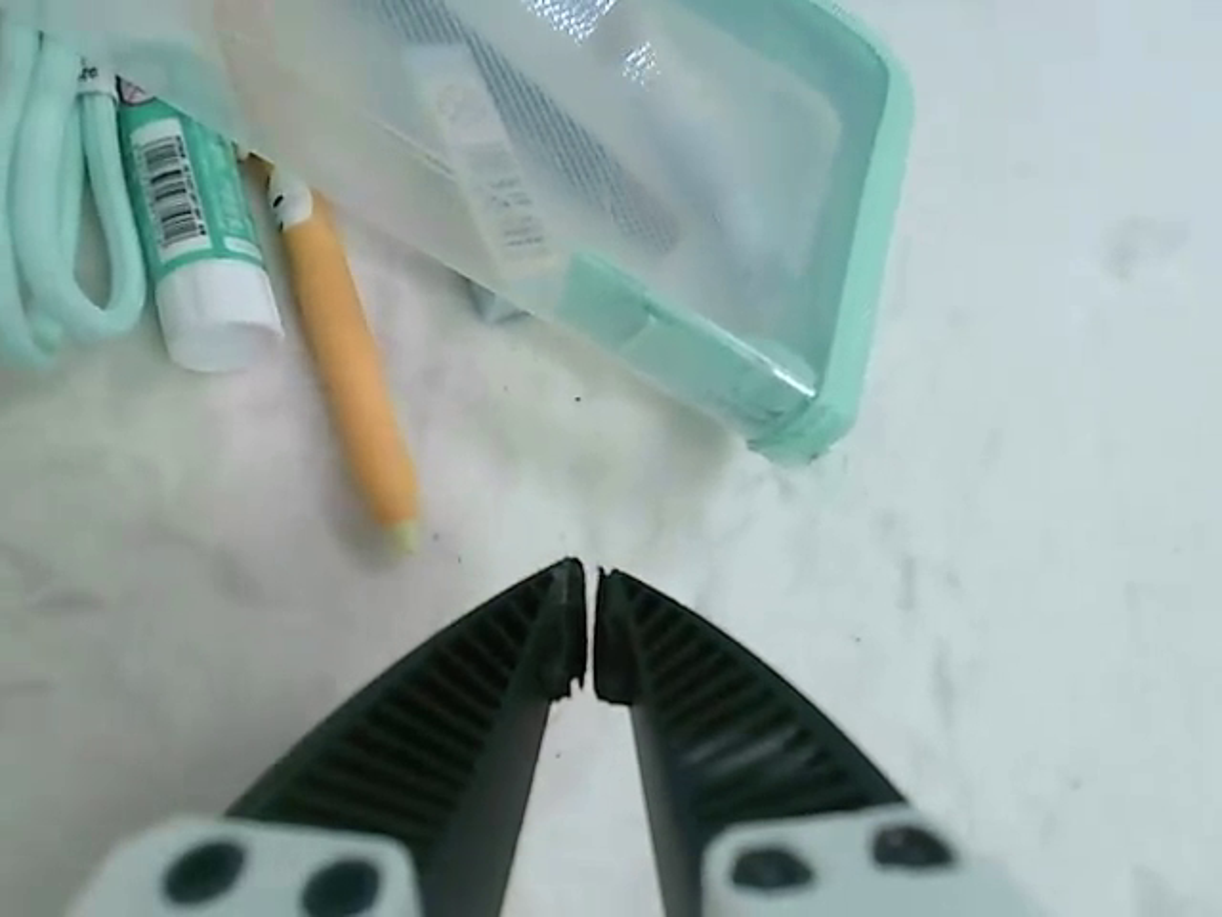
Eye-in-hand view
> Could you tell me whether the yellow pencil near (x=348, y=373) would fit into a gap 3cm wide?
Yep
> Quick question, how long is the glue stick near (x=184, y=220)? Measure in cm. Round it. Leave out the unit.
5
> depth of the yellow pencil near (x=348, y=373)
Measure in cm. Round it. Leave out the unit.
16
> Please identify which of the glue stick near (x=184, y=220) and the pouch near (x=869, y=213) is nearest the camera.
glue stick
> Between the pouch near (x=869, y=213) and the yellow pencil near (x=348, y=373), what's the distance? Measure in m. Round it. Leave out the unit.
0.11
